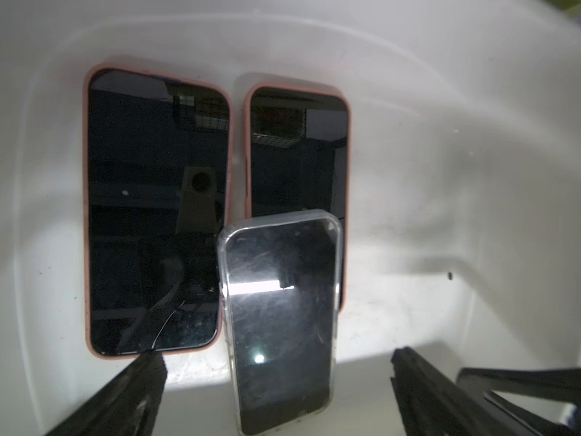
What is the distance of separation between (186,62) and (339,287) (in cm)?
17.1

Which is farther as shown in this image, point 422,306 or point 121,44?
point 422,306

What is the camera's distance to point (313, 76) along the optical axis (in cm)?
15.0

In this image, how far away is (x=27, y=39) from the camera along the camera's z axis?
0.109 metres

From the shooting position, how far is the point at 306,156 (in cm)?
16.0

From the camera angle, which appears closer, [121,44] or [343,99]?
[121,44]

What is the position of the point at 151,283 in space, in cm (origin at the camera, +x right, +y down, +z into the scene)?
(-8.1, 3.6, 13.6)

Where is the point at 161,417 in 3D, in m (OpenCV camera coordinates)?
(-0.084, 0.122, 0.152)

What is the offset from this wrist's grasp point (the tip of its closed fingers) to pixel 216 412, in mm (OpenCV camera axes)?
(-46, 76, 71)

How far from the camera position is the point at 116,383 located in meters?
0.070

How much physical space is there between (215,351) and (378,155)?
175 mm

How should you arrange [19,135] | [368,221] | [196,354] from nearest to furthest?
[19,135]
[196,354]
[368,221]

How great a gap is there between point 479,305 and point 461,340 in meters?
0.036

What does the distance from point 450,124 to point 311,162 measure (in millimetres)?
126

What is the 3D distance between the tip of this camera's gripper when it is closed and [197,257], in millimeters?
76

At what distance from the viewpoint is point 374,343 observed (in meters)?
0.209

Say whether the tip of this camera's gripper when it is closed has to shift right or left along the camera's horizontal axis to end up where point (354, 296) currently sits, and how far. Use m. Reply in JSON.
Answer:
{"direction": "right", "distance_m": 0.055}

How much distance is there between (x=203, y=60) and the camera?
134mm

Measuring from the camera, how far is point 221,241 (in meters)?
0.141

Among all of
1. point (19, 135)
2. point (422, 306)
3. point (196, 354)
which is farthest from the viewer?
point (422, 306)

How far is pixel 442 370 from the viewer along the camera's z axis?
242 mm

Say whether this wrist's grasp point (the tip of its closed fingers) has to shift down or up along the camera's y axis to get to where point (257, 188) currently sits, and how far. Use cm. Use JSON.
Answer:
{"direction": "up", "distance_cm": 6.9}

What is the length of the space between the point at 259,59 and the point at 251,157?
0.165 ft

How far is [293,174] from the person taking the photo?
0.159 m

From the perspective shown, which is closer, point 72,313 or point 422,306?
point 72,313

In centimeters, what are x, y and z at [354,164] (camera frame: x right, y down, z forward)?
(4.6, -3.6, 18.1)

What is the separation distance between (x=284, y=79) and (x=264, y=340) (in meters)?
0.154
